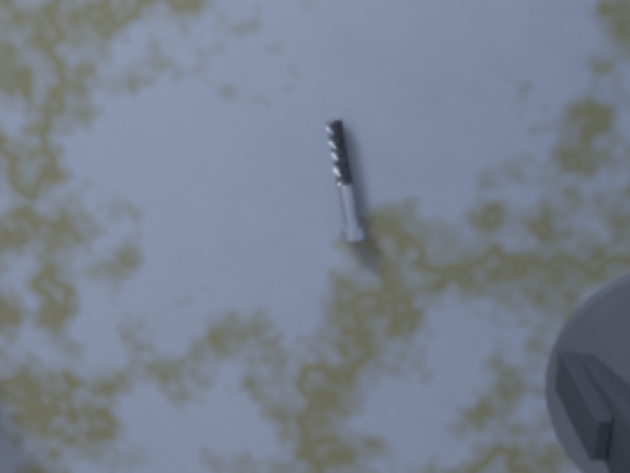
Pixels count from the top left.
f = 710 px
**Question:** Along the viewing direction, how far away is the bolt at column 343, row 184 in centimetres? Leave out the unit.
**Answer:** 21.5

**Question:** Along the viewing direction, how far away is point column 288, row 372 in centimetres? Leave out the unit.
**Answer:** 24.8

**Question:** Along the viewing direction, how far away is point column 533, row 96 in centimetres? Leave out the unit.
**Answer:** 20.4

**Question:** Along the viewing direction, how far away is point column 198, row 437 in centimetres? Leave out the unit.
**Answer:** 26.1

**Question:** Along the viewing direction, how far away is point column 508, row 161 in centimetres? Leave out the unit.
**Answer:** 21.2

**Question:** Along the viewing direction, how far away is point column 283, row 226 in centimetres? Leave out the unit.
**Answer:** 22.9

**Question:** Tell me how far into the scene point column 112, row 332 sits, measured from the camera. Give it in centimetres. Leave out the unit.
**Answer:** 25.0

